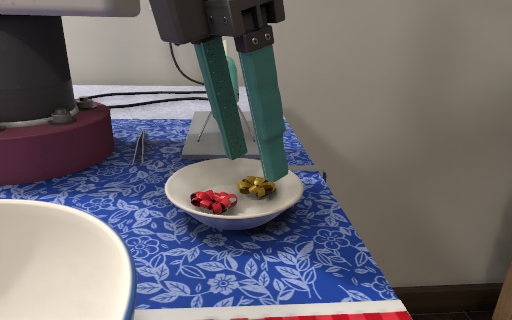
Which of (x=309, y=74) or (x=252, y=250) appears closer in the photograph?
(x=252, y=250)

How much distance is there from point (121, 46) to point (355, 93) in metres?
0.586

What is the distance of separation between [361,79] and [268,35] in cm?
76.3

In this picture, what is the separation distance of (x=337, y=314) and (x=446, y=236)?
3.588 feet

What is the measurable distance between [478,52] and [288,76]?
19.35 inches

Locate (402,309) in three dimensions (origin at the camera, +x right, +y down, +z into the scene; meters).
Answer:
(0.080, 0.082, 0.198)

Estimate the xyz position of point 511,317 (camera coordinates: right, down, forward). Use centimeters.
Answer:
(72.8, 44.9, 103.1)

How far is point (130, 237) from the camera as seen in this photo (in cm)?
25.7

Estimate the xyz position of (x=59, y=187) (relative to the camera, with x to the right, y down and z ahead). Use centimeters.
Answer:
(-17.9, 2.5, 32.9)

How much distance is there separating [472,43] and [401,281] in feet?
2.434

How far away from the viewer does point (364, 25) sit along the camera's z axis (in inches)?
34.44

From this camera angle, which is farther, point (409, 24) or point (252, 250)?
point (409, 24)

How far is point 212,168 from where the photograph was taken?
1.073 feet

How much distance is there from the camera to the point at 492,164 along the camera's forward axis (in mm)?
1047

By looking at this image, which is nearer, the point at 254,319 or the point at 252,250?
the point at 254,319

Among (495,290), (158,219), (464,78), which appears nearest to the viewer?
(158,219)

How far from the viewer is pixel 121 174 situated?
35.9 centimetres

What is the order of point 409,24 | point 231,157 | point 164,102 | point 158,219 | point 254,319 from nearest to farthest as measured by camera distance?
point 254,319 < point 158,219 < point 231,157 < point 164,102 < point 409,24

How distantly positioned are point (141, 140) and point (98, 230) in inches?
12.76

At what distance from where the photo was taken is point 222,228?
0.263 meters

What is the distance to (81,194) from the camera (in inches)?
12.49

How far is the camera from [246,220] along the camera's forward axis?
0.243 m

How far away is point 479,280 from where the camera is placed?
3.951 feet
